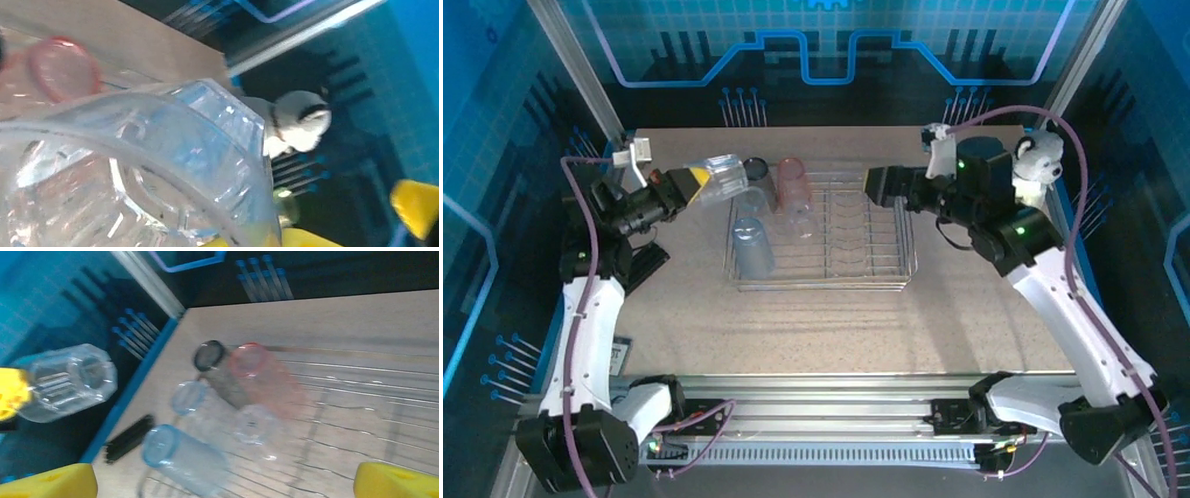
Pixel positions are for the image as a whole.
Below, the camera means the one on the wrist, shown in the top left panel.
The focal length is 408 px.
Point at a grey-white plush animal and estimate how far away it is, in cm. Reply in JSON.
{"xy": [295, 120], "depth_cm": 76.2}
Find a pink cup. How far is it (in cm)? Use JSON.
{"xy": [61, 68], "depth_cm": 30.3}
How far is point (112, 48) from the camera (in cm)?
64.3
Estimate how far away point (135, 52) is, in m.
0.69
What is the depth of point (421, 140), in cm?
85.2
